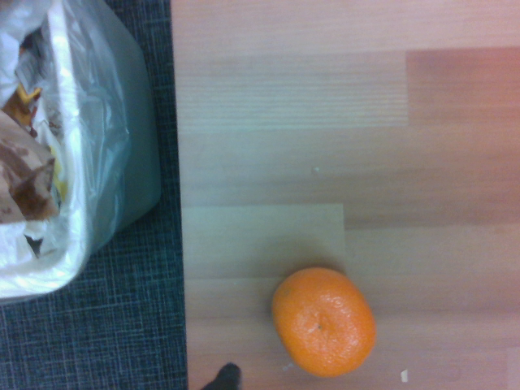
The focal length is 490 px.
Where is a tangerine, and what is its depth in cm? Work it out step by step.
Location: (322, 314)
Endpoints: (282, 342), (365, 300)
Span in the image = √((365 − 282)² + (342 − 300)²) = 93 px
Real span ≈ 4.7 cm
Depth = focal length × real span / span in the image = 490 × 4.7 / 93 = 24.8 cm
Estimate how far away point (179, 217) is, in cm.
76.9
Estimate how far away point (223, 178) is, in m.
0.286
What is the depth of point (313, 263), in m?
0.285
